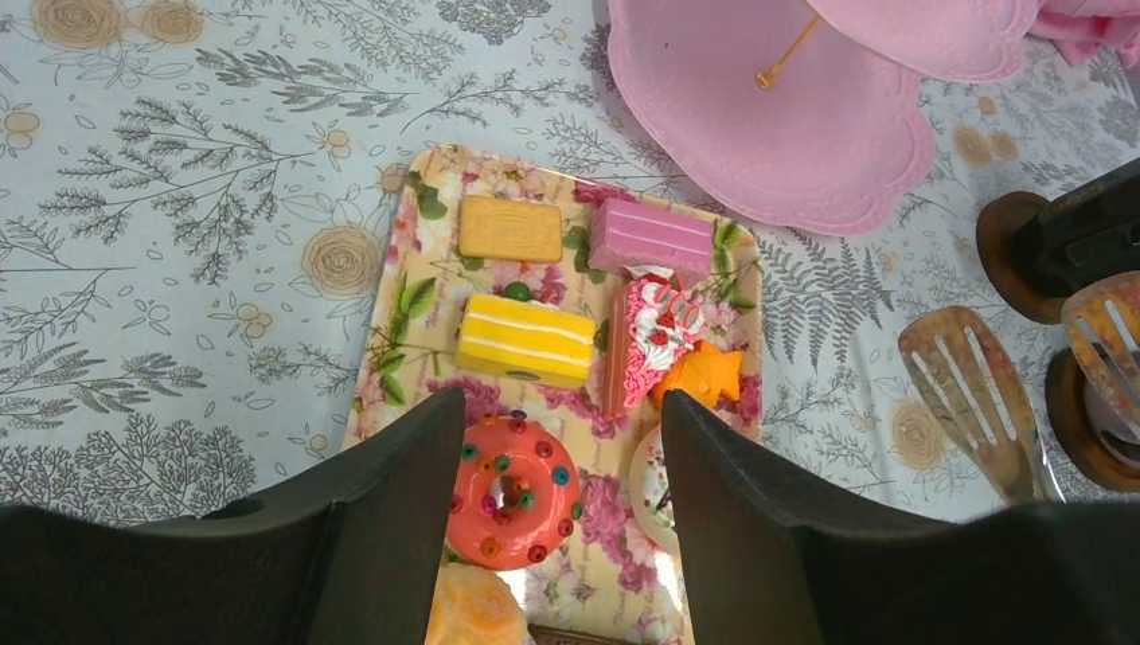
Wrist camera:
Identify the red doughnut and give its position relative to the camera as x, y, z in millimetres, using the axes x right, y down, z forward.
-26, 72, 255

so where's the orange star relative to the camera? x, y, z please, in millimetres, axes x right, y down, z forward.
73, 25, 316

